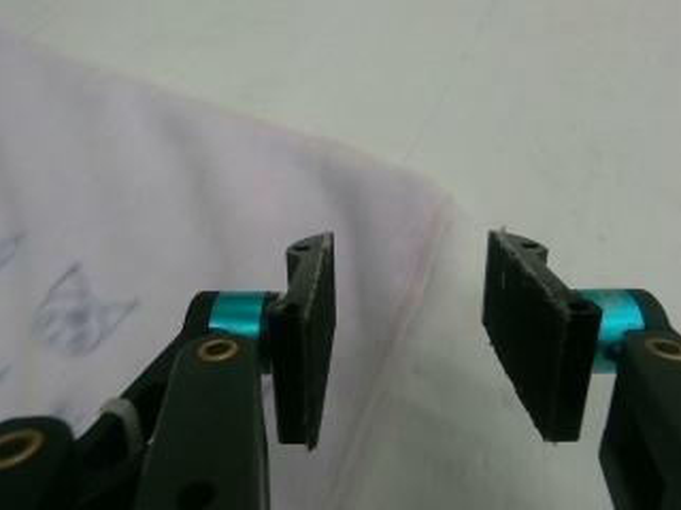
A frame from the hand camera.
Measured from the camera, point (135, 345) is 14.1 cm away.
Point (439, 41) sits 20.1 cm from the camera.
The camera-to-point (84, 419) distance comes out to 13.0 cm.
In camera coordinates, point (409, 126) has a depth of 17.6 cm.
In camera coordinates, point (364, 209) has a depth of 15.8 cm.
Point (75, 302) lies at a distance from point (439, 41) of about 17.6 cm.
